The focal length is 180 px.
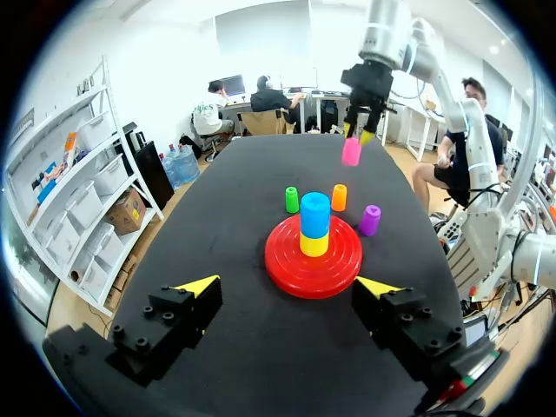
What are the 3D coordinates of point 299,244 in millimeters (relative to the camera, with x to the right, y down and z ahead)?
(22, 54, 305)

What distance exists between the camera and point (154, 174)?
145.1cm

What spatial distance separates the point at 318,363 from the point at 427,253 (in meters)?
0.291

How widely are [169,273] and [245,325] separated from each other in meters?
0.188

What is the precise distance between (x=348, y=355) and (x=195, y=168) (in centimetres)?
220.3

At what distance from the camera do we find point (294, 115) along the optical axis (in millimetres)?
2011

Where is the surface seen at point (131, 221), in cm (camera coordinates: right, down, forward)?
(-124.1, 7.7, 107.8)

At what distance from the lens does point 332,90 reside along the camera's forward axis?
94.92 inches

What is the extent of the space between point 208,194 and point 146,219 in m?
1.269

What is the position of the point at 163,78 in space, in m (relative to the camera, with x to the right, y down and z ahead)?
(-1.612, -1.760, 1.500)

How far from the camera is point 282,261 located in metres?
0.284

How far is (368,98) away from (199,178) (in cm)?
54.3

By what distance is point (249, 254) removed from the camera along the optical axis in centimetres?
32.4

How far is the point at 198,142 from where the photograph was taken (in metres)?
2.501

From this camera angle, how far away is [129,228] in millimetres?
1092

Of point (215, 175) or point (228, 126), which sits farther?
point (228, 126)

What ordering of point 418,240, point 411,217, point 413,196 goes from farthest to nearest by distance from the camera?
1. point 413,196
2. point 411,217
3. point 418,240

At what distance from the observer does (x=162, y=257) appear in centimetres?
32.1

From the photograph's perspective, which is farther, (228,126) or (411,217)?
(228,126)

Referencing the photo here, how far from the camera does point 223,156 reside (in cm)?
67.6

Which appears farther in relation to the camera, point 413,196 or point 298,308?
point 413,196

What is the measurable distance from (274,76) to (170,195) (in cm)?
230.8

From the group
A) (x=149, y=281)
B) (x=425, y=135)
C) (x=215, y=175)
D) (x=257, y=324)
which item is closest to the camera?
(x=257, y=324)
